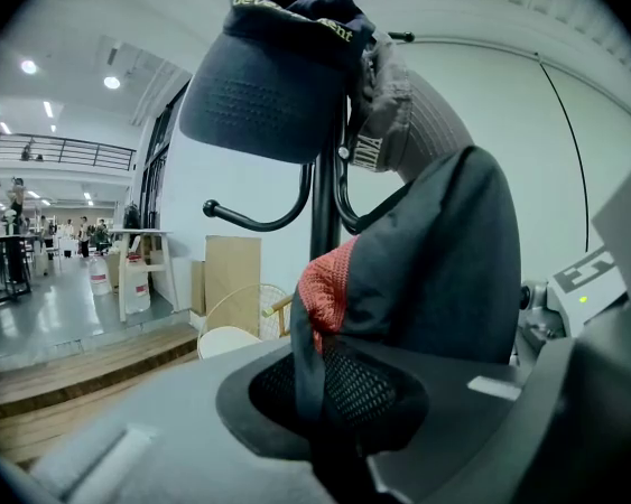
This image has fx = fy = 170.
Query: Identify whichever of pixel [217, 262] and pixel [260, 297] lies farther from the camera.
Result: pixel [217, 262]
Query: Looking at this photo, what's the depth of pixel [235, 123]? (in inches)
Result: 3.1 inches
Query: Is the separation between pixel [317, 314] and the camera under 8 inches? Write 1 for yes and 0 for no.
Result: 1
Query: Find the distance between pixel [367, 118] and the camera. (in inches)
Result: 5.1 inches
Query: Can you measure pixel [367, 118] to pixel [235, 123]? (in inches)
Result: 4.6 inches
